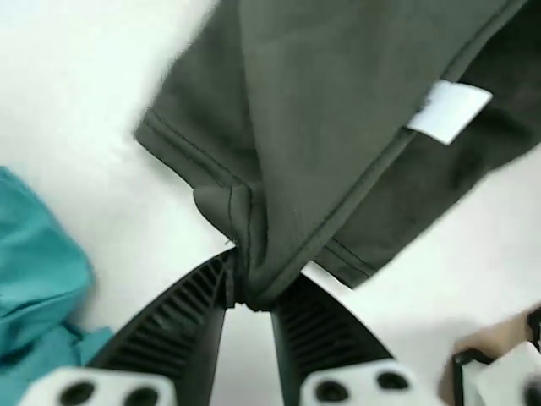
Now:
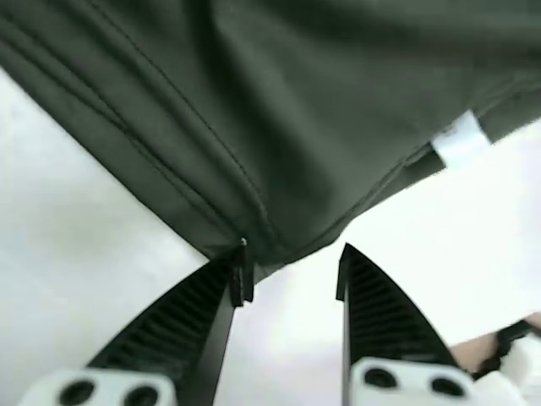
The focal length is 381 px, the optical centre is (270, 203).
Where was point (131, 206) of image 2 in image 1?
[220, 235]
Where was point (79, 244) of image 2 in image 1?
[194, 262]
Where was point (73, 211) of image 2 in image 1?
[190, 242]
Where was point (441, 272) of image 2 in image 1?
[447, 263]
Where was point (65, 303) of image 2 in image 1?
hidden
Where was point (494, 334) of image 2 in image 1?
[526, 319]
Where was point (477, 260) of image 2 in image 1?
[475, 251]
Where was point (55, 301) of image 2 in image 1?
hidden
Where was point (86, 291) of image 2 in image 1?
hidden
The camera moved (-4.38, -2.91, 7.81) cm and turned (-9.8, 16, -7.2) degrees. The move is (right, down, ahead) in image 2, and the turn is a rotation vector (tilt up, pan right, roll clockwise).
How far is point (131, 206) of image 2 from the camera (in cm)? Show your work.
Match in image 1: (220, 235)
Lens distortion: small
Corrected for the turn = (220, 235) rotated by (9.8, -16, 7.2) degrees = (105, 155)
Shift in y = 155 − 206 = -51 px
Pixels from centre = 155 − 203 = -48 px
Depth = (focal length × move down − pixels from centre × move ahead) ÷ shift = (381 × (-2.91) − (-48) × 7.81) ÷ (-51) = (-1108.71 − (-374.88)) ÷ (-51) = -733.83 ÷ (-51) = 14.4 cm
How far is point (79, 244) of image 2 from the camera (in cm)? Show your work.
Match in image 1: (194, 262)
Lens distortion: small
Corrected for the turn = (194, 262) rotated by (9.8, -16, 7.2) degrees = (72, 181)
Shift in y = 181 − 244 = -63 px
Pixels from centre = 181 − 203 = -22 px
Depth = (focal length × move down − pixels from centre × move ahead) ÷ shift = (381 × (-2.91) − (-22) × 7.81) ÷ (-63) = (-1108.71 − (-171.82)) ÷ (-63) = -936.89 ÷ (-63) = 14.9 cm
